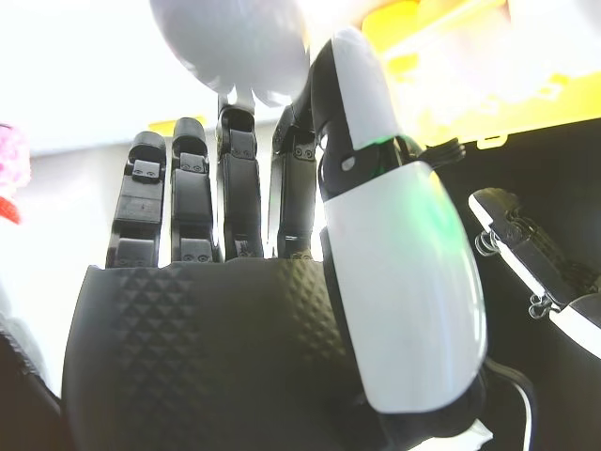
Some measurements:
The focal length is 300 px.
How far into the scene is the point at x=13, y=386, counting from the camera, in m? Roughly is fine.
0.40

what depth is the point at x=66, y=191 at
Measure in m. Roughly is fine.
0.33

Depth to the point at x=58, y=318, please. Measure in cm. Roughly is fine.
36

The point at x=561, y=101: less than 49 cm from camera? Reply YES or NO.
YES

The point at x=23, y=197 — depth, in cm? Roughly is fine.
31

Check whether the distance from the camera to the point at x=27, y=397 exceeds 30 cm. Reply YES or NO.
YES

